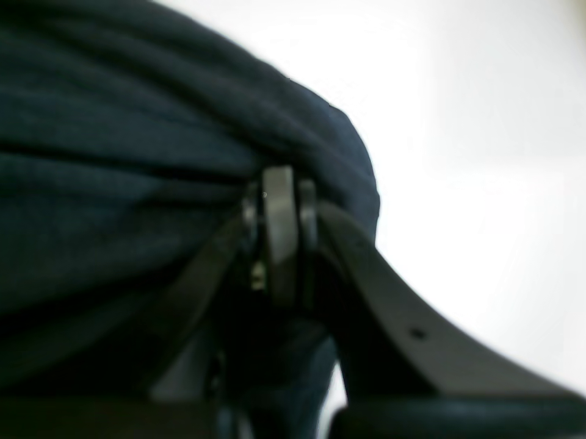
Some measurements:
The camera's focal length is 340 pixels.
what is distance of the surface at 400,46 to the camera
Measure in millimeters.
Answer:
About 152 millimeters.
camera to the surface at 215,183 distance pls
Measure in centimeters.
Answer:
Maybe 10.8 centimeters.
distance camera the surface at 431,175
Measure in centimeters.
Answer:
Approximately 14.9 centimeters.
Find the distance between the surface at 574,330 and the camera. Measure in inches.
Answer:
Roughly 6.8 inches.
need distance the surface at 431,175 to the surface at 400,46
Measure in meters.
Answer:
Straight line: 0.060 meters.
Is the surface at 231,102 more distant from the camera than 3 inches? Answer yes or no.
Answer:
Yes.
